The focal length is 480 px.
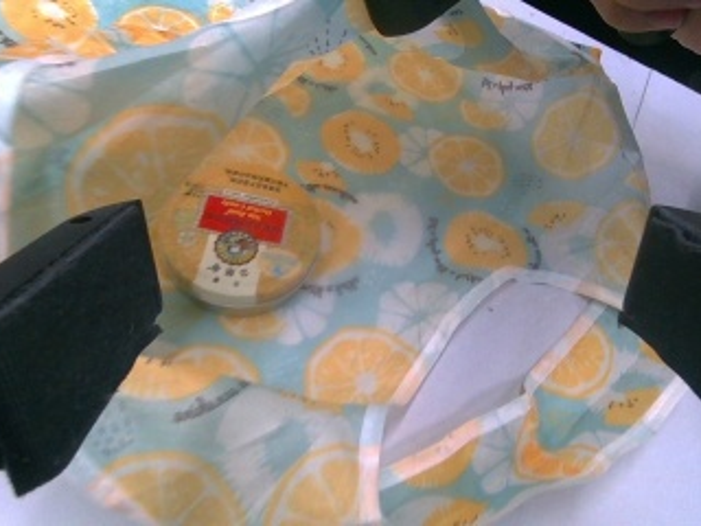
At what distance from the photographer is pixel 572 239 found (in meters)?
0.264

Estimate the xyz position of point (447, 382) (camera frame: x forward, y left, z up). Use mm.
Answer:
(220, -45, -55)

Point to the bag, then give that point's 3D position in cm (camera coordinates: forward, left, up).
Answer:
[443,220], at (26.3, -5.2, 2.4)

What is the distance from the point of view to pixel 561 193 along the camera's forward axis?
27.4cm

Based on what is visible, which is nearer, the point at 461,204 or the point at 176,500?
the point at 176,500

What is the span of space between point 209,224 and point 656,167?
309 millimetres

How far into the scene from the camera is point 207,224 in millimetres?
207

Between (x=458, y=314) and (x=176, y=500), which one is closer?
(x=176, y=500)

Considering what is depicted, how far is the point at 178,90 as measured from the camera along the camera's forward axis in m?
0.125

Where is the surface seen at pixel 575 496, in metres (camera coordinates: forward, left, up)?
(0.207, -0.099, -0.103)

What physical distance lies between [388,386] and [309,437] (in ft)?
0.208

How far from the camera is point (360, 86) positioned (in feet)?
0.990

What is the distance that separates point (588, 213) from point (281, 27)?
20.6 cm

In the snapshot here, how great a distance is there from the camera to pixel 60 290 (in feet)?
0.210

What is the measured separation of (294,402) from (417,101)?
0.713 feet

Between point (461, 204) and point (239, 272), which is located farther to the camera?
point (461, 204)

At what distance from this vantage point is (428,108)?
30.5 centimetres

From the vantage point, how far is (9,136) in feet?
0.377

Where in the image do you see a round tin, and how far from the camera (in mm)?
[235,239], 206 mm
